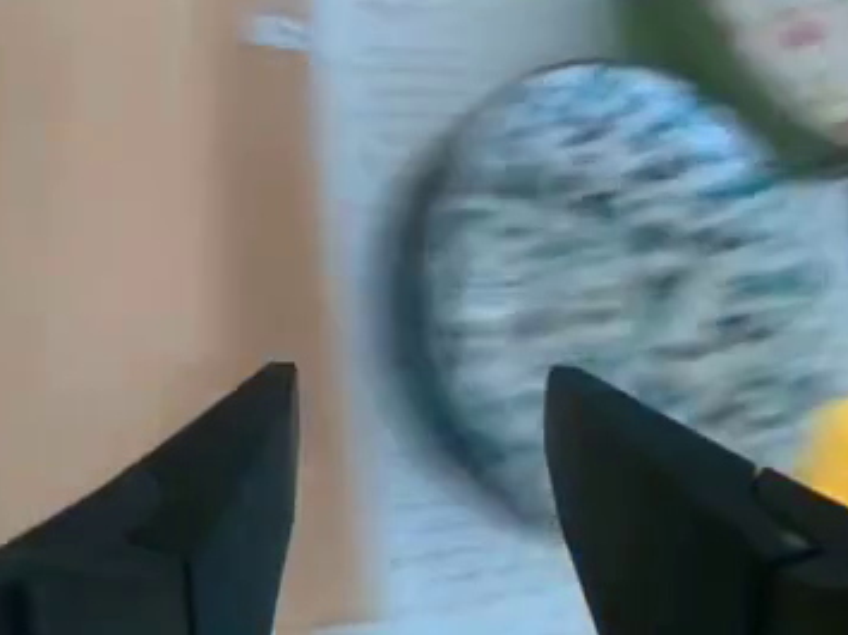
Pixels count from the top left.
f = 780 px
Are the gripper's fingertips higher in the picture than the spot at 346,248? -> No.
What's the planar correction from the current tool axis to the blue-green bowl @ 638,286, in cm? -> It's 9.8 cm to the right and 4.7 cm down.
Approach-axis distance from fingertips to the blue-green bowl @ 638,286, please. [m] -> 0.180 m in the pointing direction.
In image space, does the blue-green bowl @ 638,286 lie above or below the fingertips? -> In the 2D image, the blue-green bowl @ 638,286 is above the fingertips.
